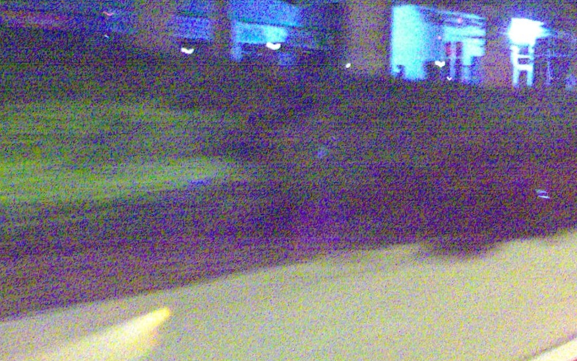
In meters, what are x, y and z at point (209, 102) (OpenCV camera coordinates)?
(-0.90, -0.87, 7.68)

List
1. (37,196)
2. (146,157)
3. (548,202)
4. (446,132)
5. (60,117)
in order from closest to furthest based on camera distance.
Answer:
1. (37,196)
2. (146,157)
3. (60,117)
4. (548,202)
5. (446,132)

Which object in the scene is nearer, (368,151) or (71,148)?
(71,148)

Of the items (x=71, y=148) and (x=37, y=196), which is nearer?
(x=37, y=196)

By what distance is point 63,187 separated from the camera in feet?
16.1

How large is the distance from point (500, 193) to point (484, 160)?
0.71m

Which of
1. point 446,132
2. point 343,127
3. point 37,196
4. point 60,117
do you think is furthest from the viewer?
point 446,132

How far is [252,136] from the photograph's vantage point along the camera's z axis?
7.44 metres

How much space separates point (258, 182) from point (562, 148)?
18.7ft

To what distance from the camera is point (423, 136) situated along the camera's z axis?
319 inches

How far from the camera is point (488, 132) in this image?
8.03 metres

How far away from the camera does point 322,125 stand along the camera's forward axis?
7423 mm

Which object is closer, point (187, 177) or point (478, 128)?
point (187, 177)

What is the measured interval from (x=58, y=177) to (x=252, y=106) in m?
3.07

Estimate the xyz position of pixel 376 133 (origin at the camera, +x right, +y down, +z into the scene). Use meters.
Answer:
(1.09, -0.55, 8.00)

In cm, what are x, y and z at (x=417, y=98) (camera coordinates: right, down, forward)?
(199, -120, 984)

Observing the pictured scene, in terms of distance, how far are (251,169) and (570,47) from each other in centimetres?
549

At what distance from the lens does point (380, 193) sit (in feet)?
22.7

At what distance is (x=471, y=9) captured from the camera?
34.3ft

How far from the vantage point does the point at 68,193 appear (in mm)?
4935

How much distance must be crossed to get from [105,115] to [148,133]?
0.46 meters

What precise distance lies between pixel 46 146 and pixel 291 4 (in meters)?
40.6

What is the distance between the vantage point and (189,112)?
22.9ft
